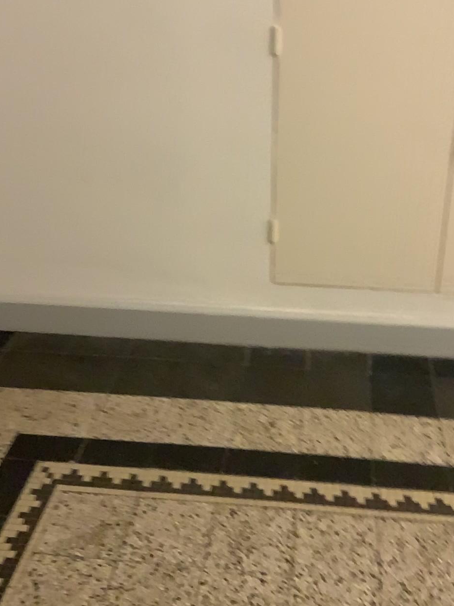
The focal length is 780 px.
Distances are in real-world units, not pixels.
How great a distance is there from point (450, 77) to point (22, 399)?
1578 mm

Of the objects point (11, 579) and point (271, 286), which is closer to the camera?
point (11, 579)

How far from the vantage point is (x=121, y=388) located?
2476 millimetres

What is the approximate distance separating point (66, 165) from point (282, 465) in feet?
3.79

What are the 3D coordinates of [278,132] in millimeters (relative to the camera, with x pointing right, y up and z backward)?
(155, 515, -2326)

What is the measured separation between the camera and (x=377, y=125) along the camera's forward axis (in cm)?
226

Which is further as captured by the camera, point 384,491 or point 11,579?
point 384,491

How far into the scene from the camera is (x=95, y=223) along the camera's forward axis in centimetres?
259

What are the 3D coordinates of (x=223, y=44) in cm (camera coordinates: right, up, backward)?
(-1, 75, -223)

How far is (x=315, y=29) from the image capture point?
2.16 m

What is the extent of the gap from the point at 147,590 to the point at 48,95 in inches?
57.2

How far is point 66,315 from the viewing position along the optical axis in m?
2.75

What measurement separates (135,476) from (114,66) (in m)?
1.18

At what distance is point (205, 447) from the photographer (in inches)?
88.1

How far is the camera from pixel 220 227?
2516 millimetres

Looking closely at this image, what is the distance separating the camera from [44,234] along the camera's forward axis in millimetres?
2649

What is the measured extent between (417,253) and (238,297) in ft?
1.99

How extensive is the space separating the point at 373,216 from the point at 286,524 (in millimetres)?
961

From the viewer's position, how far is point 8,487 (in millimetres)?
2098

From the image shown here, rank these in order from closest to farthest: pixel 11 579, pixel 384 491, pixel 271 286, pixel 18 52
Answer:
1. pixel 11 579
2. pixel 384 491
3. pixel 18 52
4. pixel 271 286

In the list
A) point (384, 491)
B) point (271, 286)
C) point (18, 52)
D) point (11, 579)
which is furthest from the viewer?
point (271, 286)

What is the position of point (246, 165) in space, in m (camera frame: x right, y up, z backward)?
(0.06, 0.43, -2.40)
